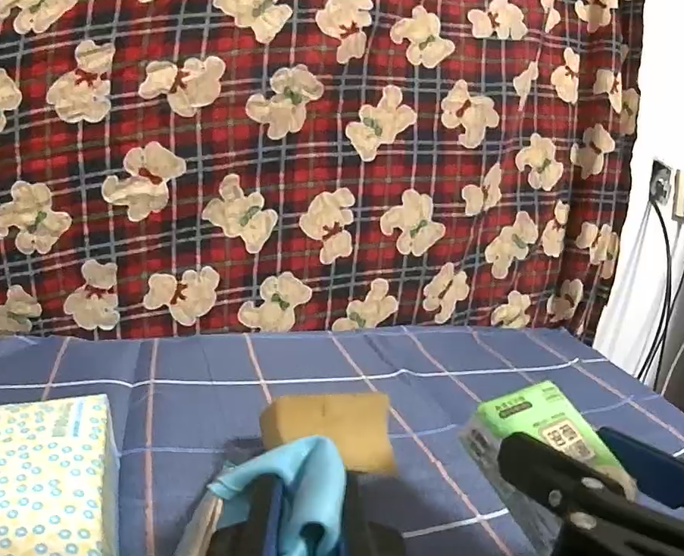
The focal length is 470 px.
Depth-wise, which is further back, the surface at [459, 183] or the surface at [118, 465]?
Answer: It's the surface at [459, 183].
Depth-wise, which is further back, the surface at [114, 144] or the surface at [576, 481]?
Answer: It's the surface at [114, 144].
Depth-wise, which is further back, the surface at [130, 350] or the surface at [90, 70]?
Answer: It's the surface at [130, 350].
